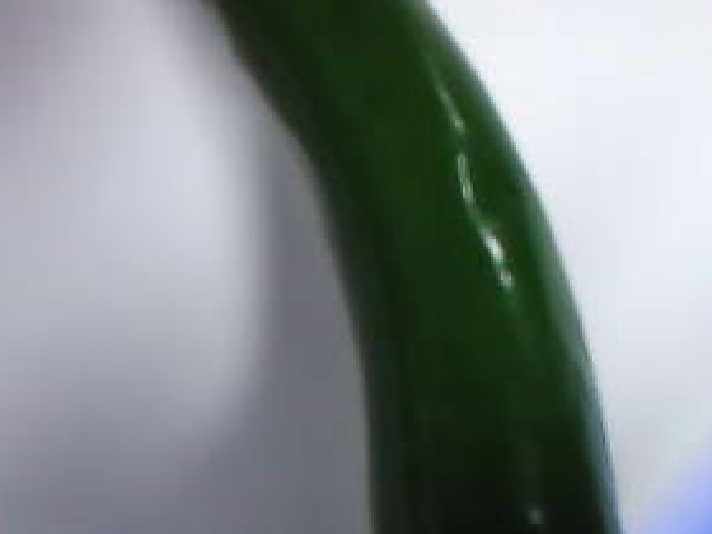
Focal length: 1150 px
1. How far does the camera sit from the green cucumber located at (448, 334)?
0.111 m.
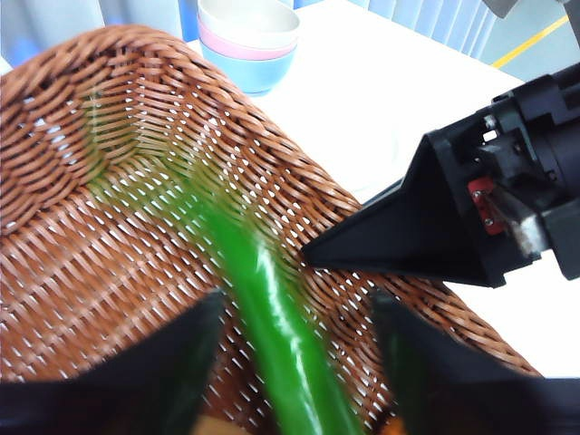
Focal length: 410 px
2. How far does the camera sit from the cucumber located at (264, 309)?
0.234 m.
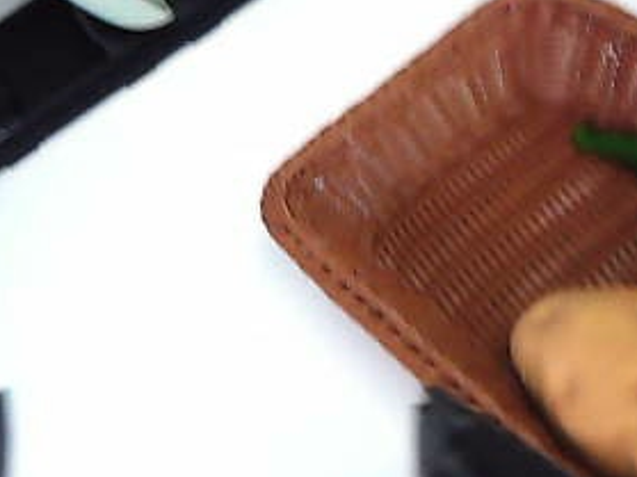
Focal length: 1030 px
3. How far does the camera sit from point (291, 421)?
0.503 m.
